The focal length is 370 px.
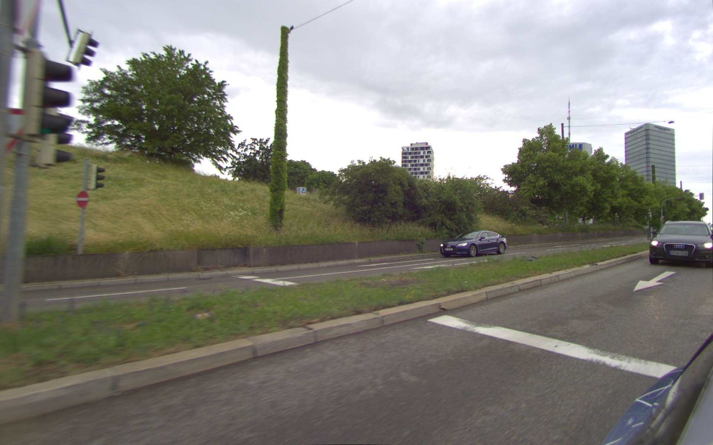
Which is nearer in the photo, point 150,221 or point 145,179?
point 150,221

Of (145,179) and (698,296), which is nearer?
(698,296)

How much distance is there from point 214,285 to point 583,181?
34.4 m

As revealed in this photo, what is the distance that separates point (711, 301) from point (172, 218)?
17.8 m

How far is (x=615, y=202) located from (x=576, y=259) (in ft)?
121

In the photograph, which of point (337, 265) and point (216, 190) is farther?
point (216, 190)

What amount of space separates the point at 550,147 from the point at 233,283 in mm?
36063

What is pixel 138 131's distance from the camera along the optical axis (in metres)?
27.5

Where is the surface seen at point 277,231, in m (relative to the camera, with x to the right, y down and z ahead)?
(-3.66, 0.61, 18.14)

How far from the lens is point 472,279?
8448 mm

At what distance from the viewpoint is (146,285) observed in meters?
11.0

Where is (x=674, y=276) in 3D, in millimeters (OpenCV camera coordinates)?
(8936, 1547, 10208)

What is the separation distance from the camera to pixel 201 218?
18075 millimetres

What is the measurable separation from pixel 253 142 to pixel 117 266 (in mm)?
43784

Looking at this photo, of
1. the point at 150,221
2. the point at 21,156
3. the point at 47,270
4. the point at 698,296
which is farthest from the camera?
the point at 21,156

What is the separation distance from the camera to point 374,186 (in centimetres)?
2199

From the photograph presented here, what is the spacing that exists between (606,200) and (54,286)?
48996 mm

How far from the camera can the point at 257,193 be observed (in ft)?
79.0

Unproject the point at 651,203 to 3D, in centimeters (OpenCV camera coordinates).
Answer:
(4380, -202, 5389)

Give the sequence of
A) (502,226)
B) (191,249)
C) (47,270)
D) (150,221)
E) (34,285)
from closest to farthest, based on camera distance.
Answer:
(34,285)
(47,270)
(191,249)
(150,221)
(502,226)

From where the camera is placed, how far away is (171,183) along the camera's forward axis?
22.6 m

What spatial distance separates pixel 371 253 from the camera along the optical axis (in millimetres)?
19187

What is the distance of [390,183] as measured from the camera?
21000mm
